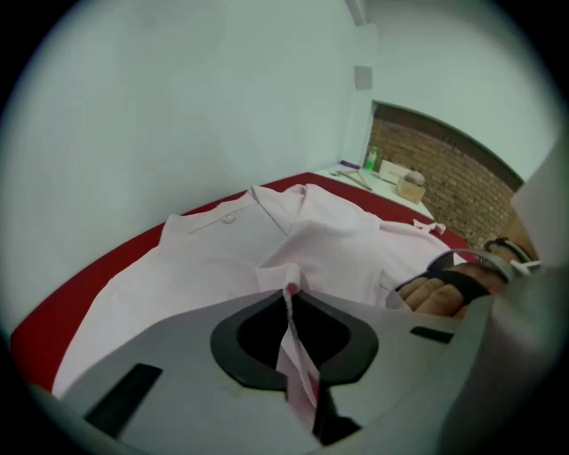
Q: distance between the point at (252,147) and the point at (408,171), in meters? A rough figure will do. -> 0.93 meters.
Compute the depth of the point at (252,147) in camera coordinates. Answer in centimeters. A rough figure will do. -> 34 centimeters.
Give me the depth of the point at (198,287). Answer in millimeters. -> 125 millimeters.
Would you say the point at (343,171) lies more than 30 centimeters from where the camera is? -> Yes.
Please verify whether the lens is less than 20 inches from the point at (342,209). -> Yes.
